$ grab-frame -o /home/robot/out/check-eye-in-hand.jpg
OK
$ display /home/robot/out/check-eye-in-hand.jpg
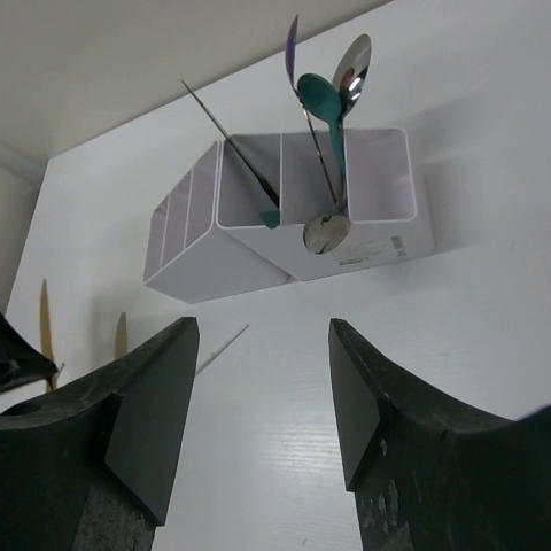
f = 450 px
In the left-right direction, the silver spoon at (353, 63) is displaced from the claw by 0.06 meters right.
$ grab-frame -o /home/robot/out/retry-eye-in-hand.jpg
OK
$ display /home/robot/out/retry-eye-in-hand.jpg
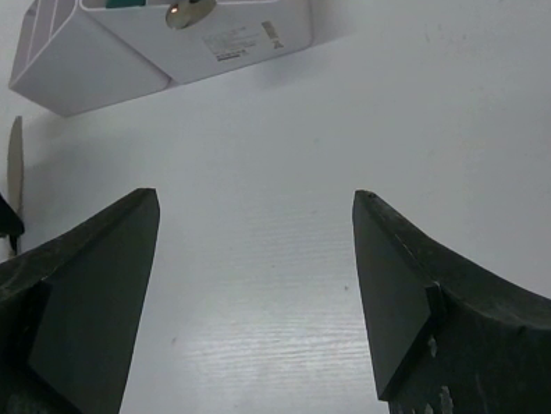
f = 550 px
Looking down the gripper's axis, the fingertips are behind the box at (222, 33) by 0.28 meters.
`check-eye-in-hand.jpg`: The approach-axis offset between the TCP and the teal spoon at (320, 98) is 0.26 meters.
